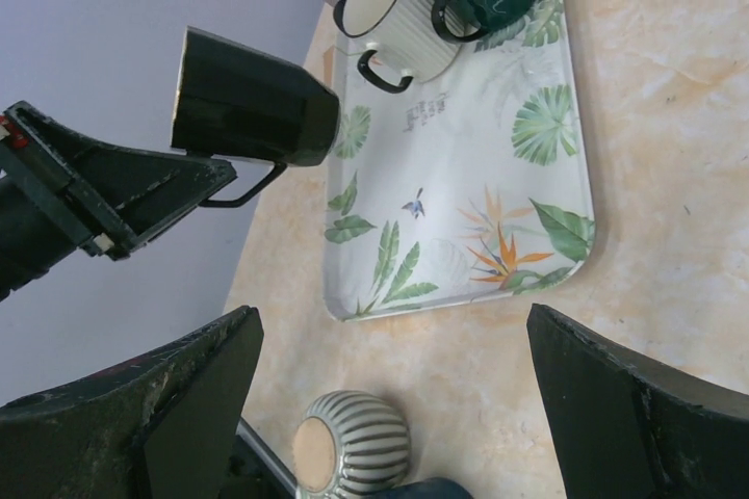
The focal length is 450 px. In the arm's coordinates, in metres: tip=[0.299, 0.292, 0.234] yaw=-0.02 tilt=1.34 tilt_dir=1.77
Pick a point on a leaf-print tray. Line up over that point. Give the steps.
Leaf-print tray: pixel (462, 226)
Spot straight below the gripper: (617, 374)
Offset right in the picture ≈ -0.110 m
Offset up in the picture ≈ 0.139 m
Picture right, in the arm's axes = (cos(yaw), sin(yaw)) = (cos(-0.02), sin(-0.02)) = (1.000, -0.020)
Picture up, in the arm's axes = (-sin(yaw), cos(yaw)) = (0.020, 1.000)
Move = offset right × picture right + offset up × picture up = -0.110 × (1.000, -0.020) + 0.139 × (0.020, 1.000) = (-0.107, 0.141) m
Target = tip + move = (0.299, 0.292) + (-0.107, 0.141) = (0.192, 0.433) m
Length of the move = √((-0.107)² + 0.141²) = 0.177 m
Lined up before the move (within 0.02 m)? 0.177 ≥ 0.02, so no
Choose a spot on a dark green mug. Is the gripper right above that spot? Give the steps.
Dark green mug: pixel (484, 20)
Spot straight below the gripper: (617, 374)
Offset right in the picture ≈ -0.051 m
Offset up in the picture ≈ 0.321 m
Picture right, in the arm's axes = (cos(yaw), sin(yaw)) = (cos(-0.02), sin(-0.02)) = (1.000, -0.020)
Picture up, in the arm's axes = (-sin(yaw), cos(yaw)) = (0.020, 1.000)
Move = offset right × picture right + offset up × picture up = -0.051 × (1.000, -0.020) + 0.321 × (0.020, 1.000) = (-0.045, 0.322) m
Target = tip + move = (0.299, 0.292) + (-0.045, 0.322) = (0.254, 0.614) m
Length of the move = √((-0.045)² + 0.322²) = 0.325 m
Lined up (within 0.02 m)? 0.325 ≥ 0.02, so no
